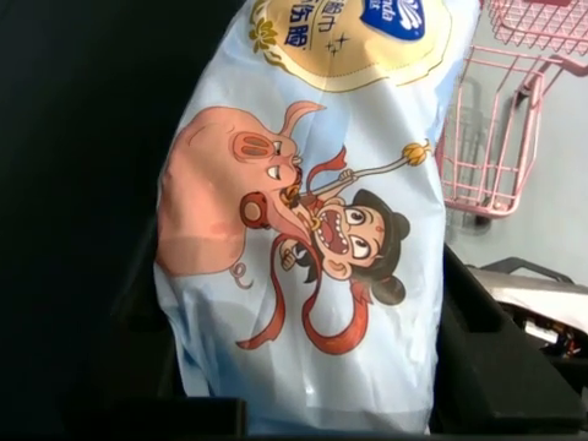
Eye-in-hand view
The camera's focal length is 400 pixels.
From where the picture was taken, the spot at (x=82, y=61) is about 0.281 m away.
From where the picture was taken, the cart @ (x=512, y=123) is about 1.251 m away.
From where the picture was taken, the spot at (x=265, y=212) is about 0.092 m away.
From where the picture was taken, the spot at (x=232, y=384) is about 0.083 m away.
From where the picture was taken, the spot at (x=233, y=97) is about 0.109 m away.
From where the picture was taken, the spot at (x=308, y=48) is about 0.111 m away.
